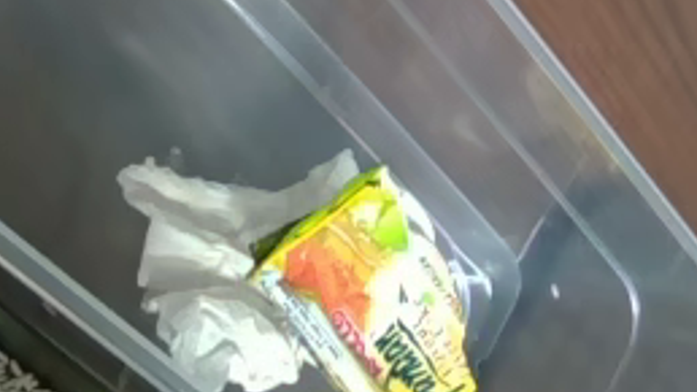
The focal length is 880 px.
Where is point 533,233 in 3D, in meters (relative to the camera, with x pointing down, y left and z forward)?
(0.015, -0.072, 0.369)

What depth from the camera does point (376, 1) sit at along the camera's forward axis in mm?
283

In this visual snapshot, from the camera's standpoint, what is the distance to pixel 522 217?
0.36 metres

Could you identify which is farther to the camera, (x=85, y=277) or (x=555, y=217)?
(x=555, y=217)

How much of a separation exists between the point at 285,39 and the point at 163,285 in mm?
101

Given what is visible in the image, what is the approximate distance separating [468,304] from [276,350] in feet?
0.38

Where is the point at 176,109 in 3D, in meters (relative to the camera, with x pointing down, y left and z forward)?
(-0.029, 0.058, 0.291)

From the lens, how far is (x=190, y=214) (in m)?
0.27

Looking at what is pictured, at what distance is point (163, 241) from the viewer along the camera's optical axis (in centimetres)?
26.5

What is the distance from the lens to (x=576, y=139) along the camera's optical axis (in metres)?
0.27

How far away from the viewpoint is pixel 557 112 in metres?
0.26

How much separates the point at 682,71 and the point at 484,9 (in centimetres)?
25.0

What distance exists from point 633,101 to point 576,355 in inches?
6.15

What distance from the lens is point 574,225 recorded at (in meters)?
0.31

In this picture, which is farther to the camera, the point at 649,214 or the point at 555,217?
the point at 555,217

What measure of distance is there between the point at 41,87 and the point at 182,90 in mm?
49

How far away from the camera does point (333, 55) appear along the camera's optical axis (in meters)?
0.32

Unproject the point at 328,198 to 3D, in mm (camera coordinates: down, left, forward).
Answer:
(1, 8, 283)

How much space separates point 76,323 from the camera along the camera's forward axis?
0.26 meters

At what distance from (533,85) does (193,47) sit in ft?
0.37
